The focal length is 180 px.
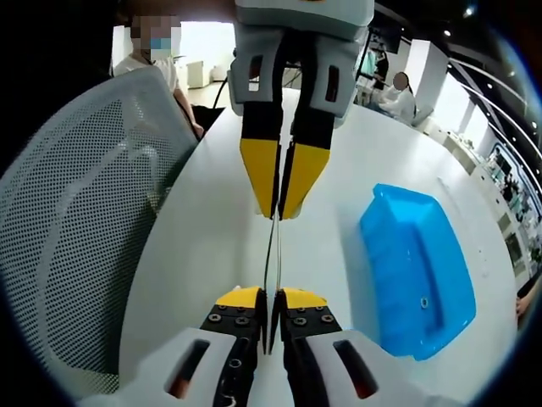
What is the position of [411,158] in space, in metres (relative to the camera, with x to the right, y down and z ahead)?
(0.360, -0.126, 0.351)

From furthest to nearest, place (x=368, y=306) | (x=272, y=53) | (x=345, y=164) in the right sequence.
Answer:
(x=345, y=164)
(x=368, y=306)
(x=272, y=53)

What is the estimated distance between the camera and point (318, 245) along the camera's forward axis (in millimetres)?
167

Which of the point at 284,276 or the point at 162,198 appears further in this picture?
the point at 162,198

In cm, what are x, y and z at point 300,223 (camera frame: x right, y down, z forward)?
(2.8, 1.6, 18.2)

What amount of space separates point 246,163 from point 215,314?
0.078m

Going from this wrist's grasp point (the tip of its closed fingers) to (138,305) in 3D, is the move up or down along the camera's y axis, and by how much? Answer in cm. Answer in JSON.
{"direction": "down", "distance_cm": 2.1}

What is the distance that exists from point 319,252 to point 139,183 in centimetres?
21.6

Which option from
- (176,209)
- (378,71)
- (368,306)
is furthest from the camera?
(378,71)

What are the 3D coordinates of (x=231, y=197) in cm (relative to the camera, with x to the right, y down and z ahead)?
(-4.5, -1.1, 19.3)

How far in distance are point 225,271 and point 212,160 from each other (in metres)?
0.158

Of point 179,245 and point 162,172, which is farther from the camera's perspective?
point 162,172

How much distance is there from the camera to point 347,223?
0.188m

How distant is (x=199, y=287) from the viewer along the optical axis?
0.415ft

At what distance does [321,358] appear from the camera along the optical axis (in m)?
0.043

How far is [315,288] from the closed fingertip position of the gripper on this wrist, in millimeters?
35

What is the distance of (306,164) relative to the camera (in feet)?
0.312

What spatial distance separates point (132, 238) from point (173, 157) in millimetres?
131

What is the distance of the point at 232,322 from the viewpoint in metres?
0.065

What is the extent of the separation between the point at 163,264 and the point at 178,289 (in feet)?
0.093

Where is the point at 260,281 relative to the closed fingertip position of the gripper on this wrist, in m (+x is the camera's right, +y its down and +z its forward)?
(-0.014, -0.002, 0.013)

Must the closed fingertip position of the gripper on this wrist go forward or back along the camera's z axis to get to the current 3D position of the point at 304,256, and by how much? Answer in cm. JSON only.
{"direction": "forward", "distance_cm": 3.2}

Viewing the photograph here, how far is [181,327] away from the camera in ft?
0.334

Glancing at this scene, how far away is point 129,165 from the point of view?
0.509 ft

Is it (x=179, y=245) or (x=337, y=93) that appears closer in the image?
(x=337, y=93)

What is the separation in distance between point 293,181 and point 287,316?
71 millimetres

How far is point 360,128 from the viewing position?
40.5 cm
